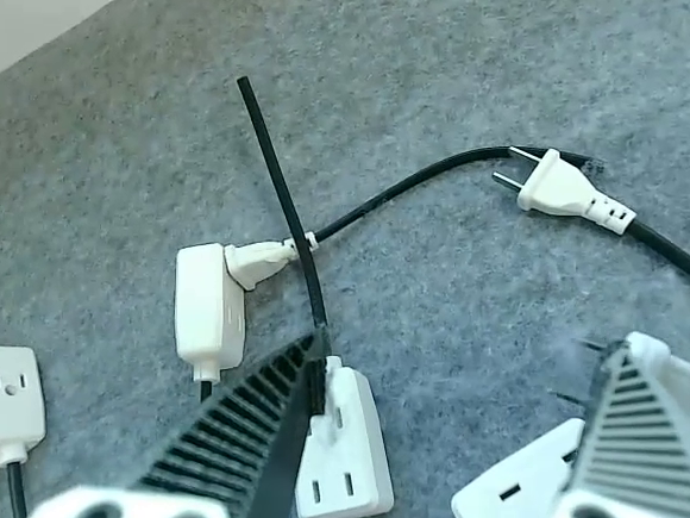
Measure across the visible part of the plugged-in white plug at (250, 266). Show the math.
True span ≈ 3.1 cm
Edge pixels: (227, 269), (289, 262)
Span in the image = √((289 - 227)² + (269 - 262)²) = 62 px
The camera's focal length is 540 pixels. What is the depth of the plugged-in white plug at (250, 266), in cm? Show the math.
Depth = focal length × true span / span in the image = 540 × 3.1 / 62 = 27.0 cm
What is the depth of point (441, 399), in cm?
21.1
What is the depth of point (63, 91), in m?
0.43
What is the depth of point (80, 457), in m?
0.26
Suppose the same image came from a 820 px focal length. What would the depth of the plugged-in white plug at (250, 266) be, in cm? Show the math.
Depth = focal length × true span / span in the image = 820 × 3.1 / 62 = 41.0 cm
